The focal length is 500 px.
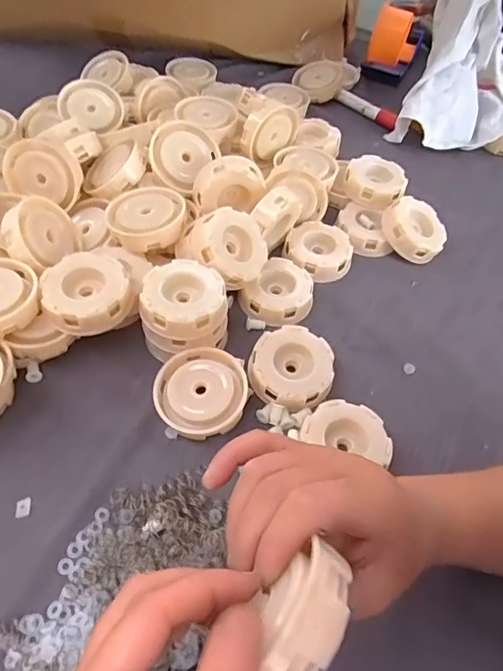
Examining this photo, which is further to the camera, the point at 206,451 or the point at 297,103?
the point at 297,103

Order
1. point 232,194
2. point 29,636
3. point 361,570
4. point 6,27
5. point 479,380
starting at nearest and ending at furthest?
point 361,570 → point 29,636 → point 479,380 → point 232,194 → point 6,27

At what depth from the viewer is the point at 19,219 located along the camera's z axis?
38.4 cm

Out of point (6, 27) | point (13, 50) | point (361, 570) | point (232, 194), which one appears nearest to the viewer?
point (361, 570)

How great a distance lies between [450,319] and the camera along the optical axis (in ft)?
1.511

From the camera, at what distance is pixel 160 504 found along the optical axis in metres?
0.325

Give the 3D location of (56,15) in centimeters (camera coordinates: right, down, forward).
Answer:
(-23.7, -38.9, 60.5)

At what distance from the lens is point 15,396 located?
37.2 cm

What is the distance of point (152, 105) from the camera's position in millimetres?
564

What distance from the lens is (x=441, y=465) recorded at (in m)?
0.376

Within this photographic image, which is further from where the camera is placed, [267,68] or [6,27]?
[267,68]

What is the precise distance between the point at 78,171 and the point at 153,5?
0.948 ft

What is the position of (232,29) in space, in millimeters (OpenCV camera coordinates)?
(-24, -396, 644)

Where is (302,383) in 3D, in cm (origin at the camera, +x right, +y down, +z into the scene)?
(3.9, 3.7, 37.9)

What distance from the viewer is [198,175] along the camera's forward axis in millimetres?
447

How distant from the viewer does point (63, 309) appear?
357 mm

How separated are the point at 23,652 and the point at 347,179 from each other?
0.481 metres

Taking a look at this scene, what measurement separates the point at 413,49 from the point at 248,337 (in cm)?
61.3

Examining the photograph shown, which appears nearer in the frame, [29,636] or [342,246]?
[29,636]

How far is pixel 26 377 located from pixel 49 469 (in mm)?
78

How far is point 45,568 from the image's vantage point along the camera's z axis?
30.6cm

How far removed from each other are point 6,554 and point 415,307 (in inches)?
15.02

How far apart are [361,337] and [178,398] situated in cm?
17.4
